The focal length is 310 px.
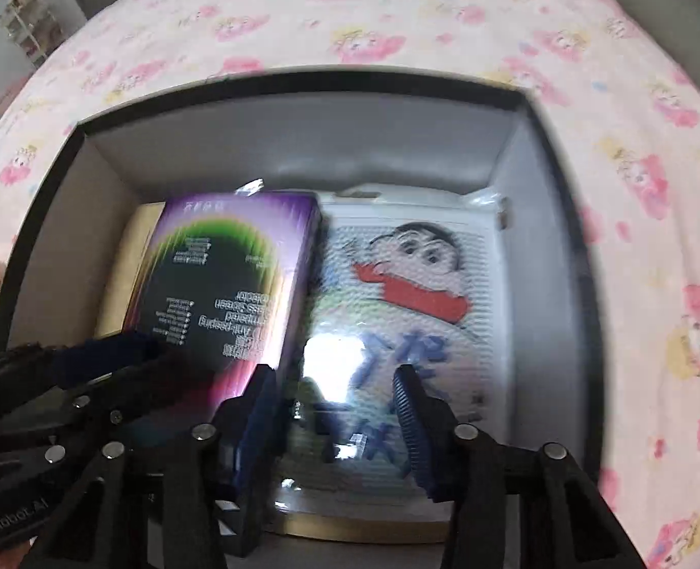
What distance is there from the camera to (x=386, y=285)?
0.162 metres

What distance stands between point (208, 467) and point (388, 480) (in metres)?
0.098

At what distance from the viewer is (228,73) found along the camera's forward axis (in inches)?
10.58

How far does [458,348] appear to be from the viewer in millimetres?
150

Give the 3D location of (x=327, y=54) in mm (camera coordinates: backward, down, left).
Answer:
(-274, -250, 21)

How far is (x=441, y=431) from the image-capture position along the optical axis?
75 millimetres

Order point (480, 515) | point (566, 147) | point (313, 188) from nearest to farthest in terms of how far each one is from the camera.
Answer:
point (480, 515) < point (313, 188) < point (566, 147)

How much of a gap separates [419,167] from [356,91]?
6.0 centimetres

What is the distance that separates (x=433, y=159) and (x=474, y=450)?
0.148 m

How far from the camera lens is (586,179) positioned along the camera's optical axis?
0.208m

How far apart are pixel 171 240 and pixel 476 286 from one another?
17.3 centimetres

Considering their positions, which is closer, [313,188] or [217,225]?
[217,225]

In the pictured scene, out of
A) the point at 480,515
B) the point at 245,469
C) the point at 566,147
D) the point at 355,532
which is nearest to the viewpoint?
the point at 480,515

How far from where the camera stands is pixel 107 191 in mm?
168

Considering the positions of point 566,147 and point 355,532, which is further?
point 566,147

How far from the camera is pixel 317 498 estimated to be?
127mm

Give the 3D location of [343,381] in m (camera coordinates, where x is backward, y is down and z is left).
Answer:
(-0.146, 0.047, 0.003)

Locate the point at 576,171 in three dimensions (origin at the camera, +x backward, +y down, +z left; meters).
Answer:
(-0.211, -0.100, -0.200)

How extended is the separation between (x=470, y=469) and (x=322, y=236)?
0.461ft

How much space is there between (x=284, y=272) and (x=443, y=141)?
10.7cm

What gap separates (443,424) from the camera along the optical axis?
0.078 metres

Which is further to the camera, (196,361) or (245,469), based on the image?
(196,361)

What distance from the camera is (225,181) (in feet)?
0.612
